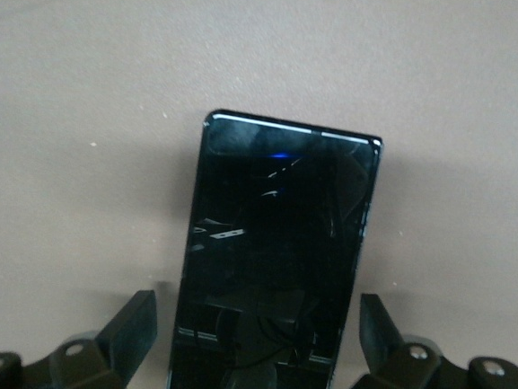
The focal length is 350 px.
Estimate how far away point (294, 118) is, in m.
0.14
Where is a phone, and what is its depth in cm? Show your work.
Location: (285, 189)
Opposite edges: (186, 247), (355, 272)
Apparent span = sqrt((355 - 186)**2 + (272 - 247)**2) = 171 px
Actual span ~ 7.0 cm
Distance = focal length * actual span / apparent span = 350 * 7.0 / 171 = 14.3 cm
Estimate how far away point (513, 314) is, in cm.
15.3
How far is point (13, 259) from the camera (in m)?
0.15
